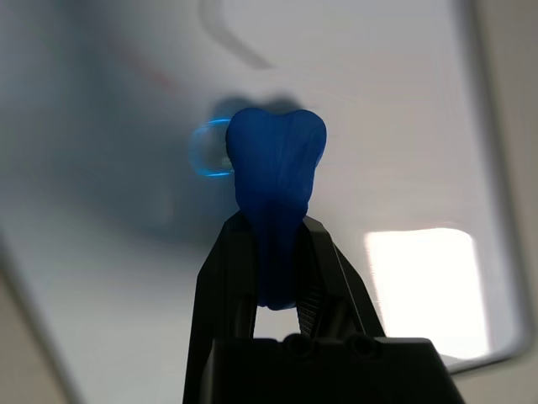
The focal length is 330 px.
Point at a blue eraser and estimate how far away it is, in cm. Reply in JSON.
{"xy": [275, 151], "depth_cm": 12.3}
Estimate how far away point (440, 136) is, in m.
0.15
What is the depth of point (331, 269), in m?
0.10
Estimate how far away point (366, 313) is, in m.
0.09
